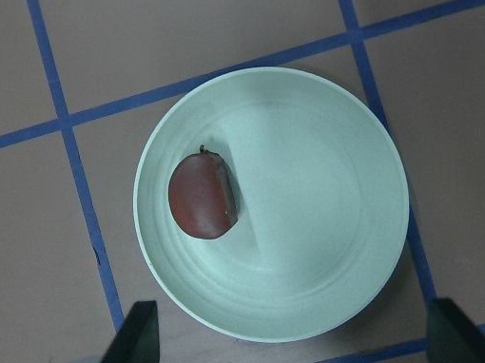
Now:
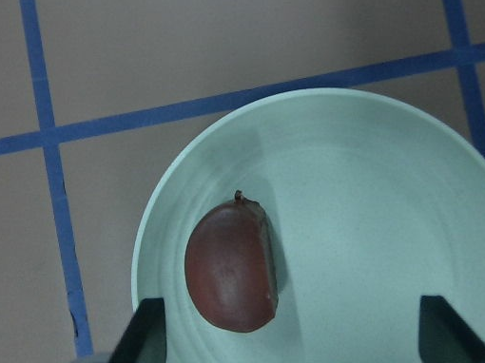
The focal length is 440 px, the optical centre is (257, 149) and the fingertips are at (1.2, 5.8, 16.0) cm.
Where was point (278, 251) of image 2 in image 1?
[235, 186]
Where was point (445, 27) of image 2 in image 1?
[340, 15]
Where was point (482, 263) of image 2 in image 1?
[376, 180]
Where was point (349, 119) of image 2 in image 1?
[276, 88]
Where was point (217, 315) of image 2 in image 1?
[193, 229]
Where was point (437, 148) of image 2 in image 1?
[337, 103]
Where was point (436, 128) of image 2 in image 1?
[335, 90]
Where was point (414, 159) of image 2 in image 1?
[324, 112]
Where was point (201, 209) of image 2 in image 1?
[178, 161]
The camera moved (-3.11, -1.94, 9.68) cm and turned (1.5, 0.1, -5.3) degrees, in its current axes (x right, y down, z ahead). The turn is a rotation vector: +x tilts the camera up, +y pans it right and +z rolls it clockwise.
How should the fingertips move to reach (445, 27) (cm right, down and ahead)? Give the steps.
Match in image 1: (340, 15)
Lens distortion: small
With the camera's turn undone = (340, 15) rotated by (-1.5, -0.1, 5.3) degrees = (350, 36)
Parallax in x = 350 - 445 = -95 px
Pixels from centre = 350 - 257 = 93 px
Depth = (focal length * move right - pixels from centre * move ahead) / parallax = (440 * (-3.11) - 93 * 9.68) / (-95) = (-1368.4 - 900.24) / (-95) = -2268.64 / (-95) = 23.9 cm
Right of the camera = (x - centre x) * depth / focal length = (445 - 257) * 23.9 / 440 = 10.2 cm
Down from the camera = (y - centre y) * depth / focal length = (27 - 149) * 23.9 / 440 = -6.6 cm
From the fingertips = (right, down, depth) - fingertips = (10.2, -6.6, 23.9) - (1.2, 5.8, 16.0) = (9.0, -12.4, 7.9) cm
Between the fingers? no
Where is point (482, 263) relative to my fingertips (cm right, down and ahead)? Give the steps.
Match in image 1: (376, 180)
Lens distortion: small
With the camera's turn undone = (376, 180) rotated by (-1.5, -0.1, 5.3) degrees = (372, 202)
Parallax in x = 372 - 482 = -110 px
Pixels from centre = 372 - 257 = 115 px
Depth = (focal length * move right - pixels from centre * move ahead) / parallax = (440 * (-3.11) - 115 * 9.68) / (-110) = (-1368.4 - 1113.2) / (-110) = -2481.6 / (-110) = 22.6 cm
Right of the camera = (x - centre x) * depth / focal length = (482 - 257) * 22.6 / 440 = 11.6 cm
Down from the camera = (y - centre y) * depth / focal length = (263 - 149) * 22.6 / 440 = 5.9 cm
From the fingertips = (right, down, depth) - fingertips = (11.6, 5.9, 22.6) - (1.2, 5.8, 16.0) = (10.4, 0.1, 6.6) cm
Between the fingers? no
